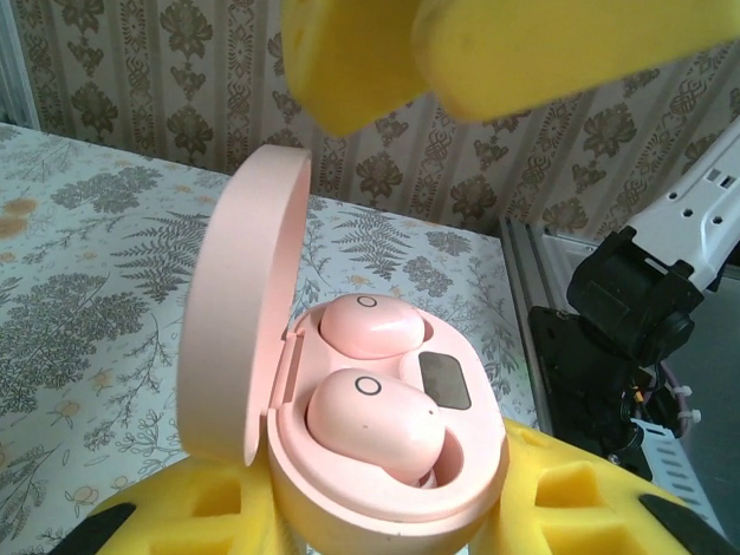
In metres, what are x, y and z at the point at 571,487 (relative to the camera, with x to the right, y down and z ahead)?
(0.031, 0.032, 0.069)

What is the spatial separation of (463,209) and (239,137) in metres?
0.345

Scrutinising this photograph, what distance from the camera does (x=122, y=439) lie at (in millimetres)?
308

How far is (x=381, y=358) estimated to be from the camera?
0.087 meters

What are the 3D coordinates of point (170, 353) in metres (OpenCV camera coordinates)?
(-0.161, 0.062, 0.372)

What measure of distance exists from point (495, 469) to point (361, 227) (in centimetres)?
52.9

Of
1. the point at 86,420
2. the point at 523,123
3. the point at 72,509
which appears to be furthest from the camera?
the point at 523,123

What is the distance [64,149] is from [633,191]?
77.2 centimetres

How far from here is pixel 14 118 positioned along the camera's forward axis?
671mm

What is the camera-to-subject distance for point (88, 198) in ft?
1.709

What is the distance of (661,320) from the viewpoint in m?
0.332

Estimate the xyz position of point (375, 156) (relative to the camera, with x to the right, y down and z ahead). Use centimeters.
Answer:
(0.8, -17.2, 65.6)

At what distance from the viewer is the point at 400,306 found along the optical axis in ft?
0.308

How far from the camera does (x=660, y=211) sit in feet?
1.096

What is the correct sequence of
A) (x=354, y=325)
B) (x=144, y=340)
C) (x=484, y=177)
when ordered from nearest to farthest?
(x=354, y=325) < (x=144, y=340) < (x=484, y=177)

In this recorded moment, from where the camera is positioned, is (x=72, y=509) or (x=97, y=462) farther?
(x=97, y=462)

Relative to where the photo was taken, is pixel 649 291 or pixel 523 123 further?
pixel 523 123

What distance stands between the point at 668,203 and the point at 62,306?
490 mm

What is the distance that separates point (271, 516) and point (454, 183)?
0.642 m

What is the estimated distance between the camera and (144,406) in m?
0.330

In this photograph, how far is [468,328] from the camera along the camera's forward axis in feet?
1.543
